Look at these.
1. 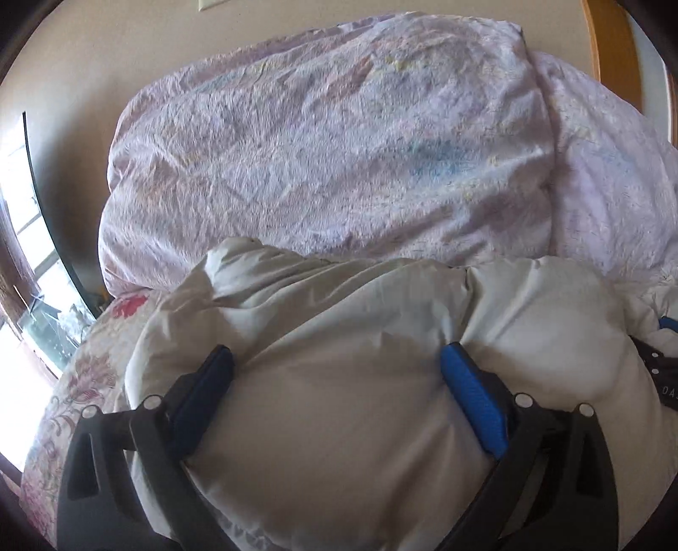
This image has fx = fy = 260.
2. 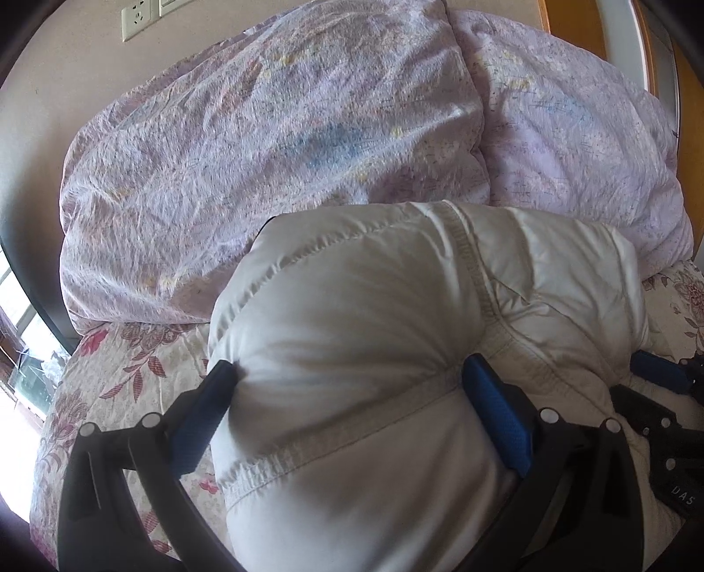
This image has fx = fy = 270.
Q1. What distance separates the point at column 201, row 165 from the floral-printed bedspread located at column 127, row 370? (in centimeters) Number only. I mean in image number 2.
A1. 23.6

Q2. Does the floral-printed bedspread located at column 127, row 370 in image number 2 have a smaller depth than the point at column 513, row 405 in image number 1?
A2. No

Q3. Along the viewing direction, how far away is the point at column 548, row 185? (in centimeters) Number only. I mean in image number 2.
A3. 20.8

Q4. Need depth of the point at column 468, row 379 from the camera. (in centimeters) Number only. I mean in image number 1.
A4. 8.8

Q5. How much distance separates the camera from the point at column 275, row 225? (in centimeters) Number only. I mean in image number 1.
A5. 23.7

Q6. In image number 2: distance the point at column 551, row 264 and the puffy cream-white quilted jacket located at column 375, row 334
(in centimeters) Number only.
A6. 10.7

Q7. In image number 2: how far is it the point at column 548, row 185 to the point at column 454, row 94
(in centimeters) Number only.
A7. 13.2

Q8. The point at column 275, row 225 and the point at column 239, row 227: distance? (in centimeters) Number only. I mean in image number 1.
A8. 3.8

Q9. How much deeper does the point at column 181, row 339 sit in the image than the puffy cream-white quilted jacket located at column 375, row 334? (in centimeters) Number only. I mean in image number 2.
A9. 14.8

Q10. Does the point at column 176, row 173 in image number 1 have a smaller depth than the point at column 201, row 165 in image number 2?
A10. No

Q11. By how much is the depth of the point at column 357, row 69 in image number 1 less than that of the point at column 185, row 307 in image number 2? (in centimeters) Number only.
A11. 4.8

